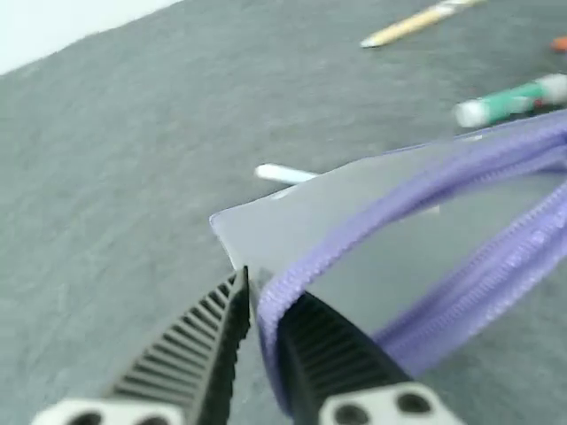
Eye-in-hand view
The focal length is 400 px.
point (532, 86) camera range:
30.8 centimeters
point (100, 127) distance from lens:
39.1 centimeters
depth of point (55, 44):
43.8 centimeters
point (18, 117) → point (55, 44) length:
9.1 centimeters
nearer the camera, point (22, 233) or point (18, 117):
point (22, 233)
